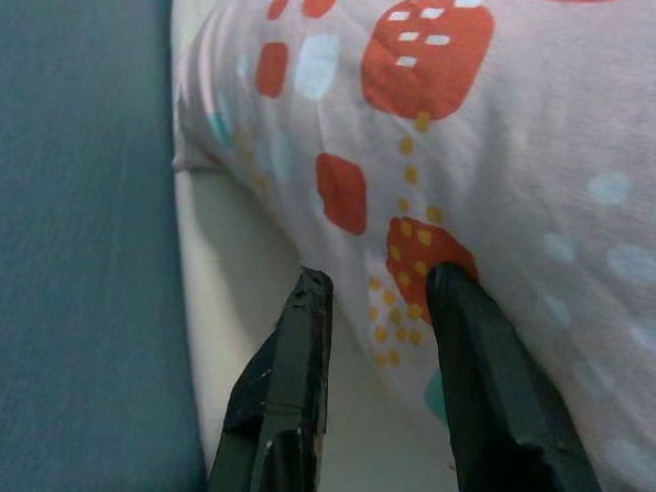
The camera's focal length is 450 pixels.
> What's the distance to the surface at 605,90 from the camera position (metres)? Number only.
0.078
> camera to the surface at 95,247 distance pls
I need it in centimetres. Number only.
31.3
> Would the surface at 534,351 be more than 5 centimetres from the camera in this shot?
yes
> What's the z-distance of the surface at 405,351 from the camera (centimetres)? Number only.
13.2
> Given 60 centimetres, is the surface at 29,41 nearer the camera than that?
yes
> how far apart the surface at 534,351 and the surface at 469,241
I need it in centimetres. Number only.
2.7
